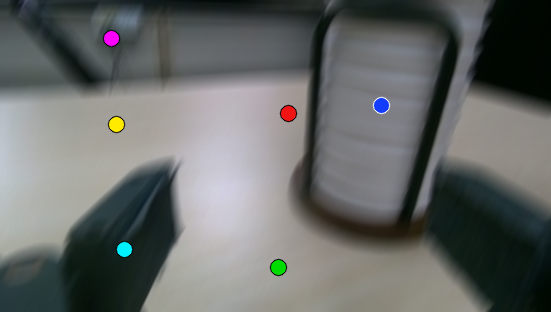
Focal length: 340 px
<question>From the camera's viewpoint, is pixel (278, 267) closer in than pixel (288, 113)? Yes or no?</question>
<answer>yes</answer>
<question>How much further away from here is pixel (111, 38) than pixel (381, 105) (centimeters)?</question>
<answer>121 cm</answer>
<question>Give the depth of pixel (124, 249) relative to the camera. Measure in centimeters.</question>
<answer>7 cm</answer>
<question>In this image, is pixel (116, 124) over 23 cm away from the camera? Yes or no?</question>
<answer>yes</answer>
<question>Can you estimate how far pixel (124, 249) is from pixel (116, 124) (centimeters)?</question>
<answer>32 cm</answer>
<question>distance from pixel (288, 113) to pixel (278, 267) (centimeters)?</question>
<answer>25 cm</answer>
